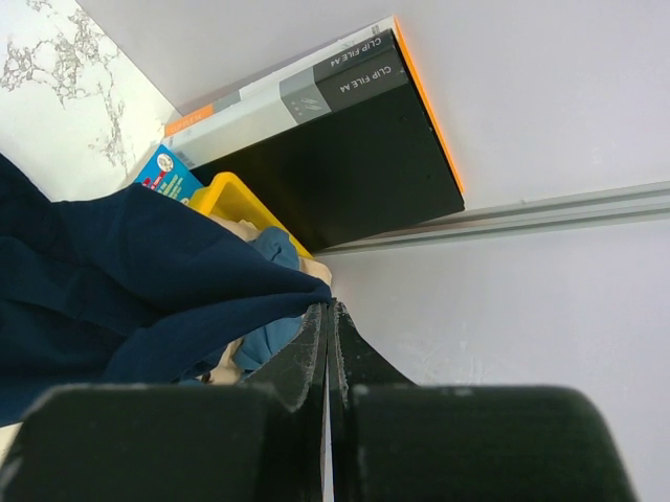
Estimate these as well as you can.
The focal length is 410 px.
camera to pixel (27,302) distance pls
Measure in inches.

around 12.6 in

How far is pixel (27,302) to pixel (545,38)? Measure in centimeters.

around 48.9 cm

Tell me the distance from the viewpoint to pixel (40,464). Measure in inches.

around 1.2 in

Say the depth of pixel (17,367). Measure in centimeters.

around 30.0 cm

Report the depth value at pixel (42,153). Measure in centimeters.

around 40.1 cm

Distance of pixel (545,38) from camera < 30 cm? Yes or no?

no

